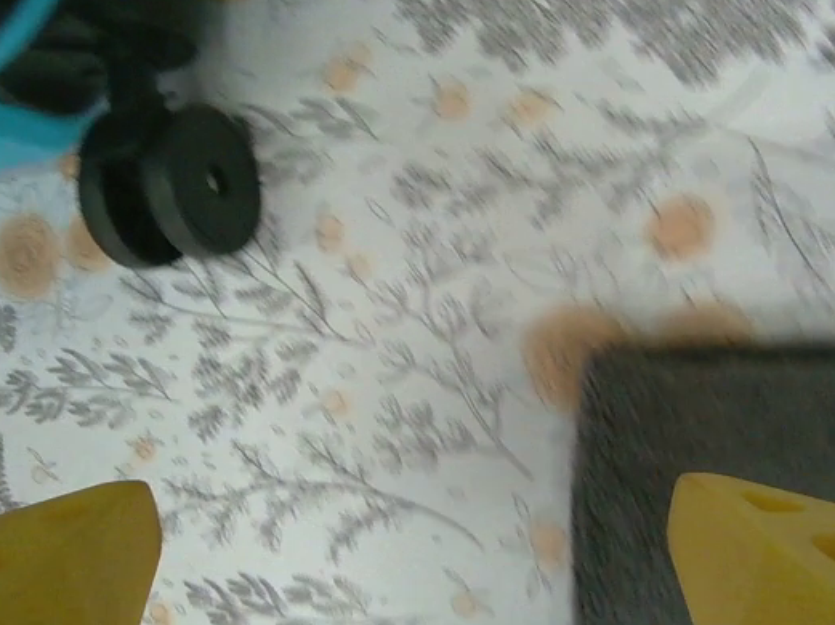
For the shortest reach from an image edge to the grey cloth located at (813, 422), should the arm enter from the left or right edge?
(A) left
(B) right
(B) right
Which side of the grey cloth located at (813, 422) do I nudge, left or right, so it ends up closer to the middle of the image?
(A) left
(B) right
(B) right
